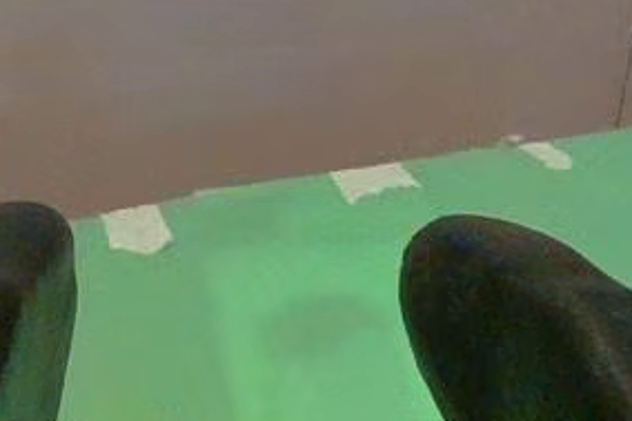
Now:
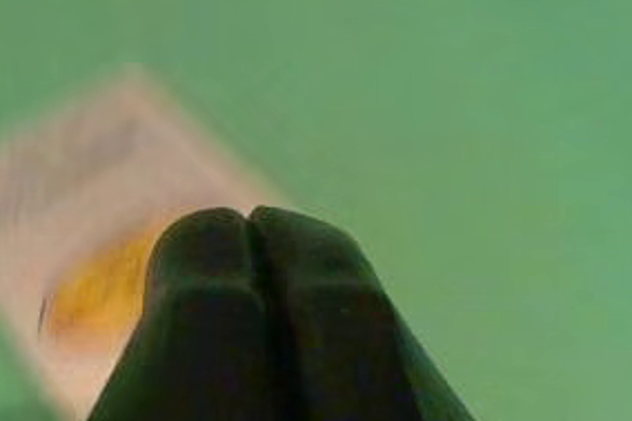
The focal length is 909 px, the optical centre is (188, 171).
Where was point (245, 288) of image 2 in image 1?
on the gripper
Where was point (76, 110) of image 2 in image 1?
hidden
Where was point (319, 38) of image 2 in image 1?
out of view
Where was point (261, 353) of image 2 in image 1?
on the gripper
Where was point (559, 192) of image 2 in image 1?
out of view
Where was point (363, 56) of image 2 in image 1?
out of view
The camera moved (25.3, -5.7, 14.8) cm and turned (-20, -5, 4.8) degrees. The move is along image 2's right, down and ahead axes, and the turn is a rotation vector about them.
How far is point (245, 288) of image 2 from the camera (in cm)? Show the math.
In image 1: it moves with the camera, so can't triangulate
Estimated depth ≈ 7.7 cm
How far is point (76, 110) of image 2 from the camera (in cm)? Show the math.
In image 1: hidden, so can't triangulate
Estimated depth ≈ 22.9 cm
